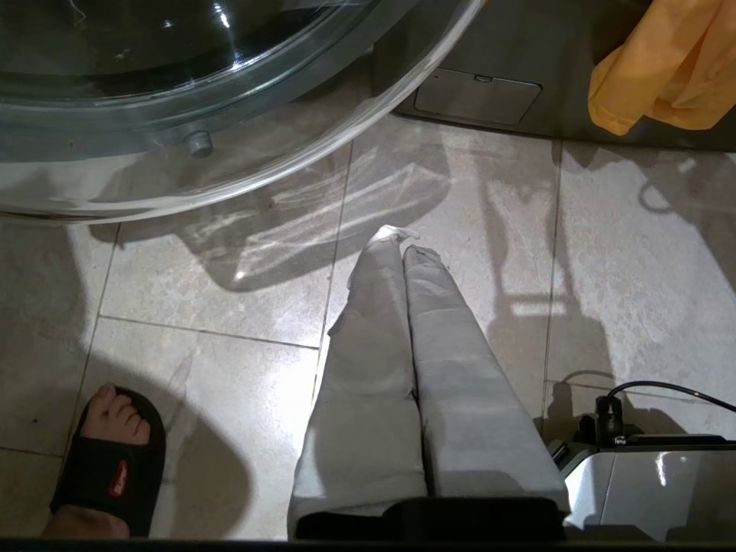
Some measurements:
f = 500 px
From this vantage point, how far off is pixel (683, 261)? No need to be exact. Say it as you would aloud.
seventy-nine centimetres
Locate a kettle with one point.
not in frame
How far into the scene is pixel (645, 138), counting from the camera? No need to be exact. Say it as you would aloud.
seventy-nine centimetres
